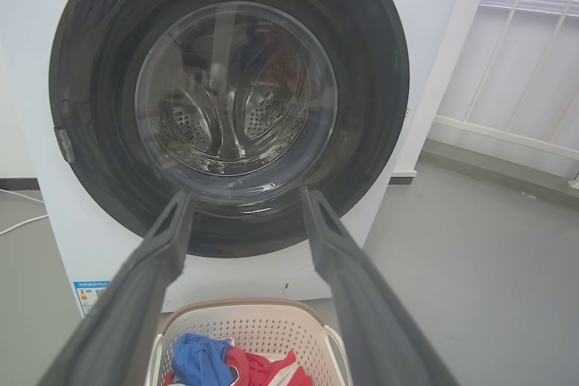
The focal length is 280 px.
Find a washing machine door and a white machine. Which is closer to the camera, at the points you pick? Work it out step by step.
Washing machine door: at (90, 115), depth ≈ 36.1 cm
White machine: at (61, 229), depth ≈ 46.6 cm
Compare the depths: 36.1 < 46.6
Closer: washing machine door
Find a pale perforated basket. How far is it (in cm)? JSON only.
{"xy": [243, 317], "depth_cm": 54.3}
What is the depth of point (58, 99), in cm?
33.8
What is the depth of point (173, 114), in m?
0.441
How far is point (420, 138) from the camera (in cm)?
123.2
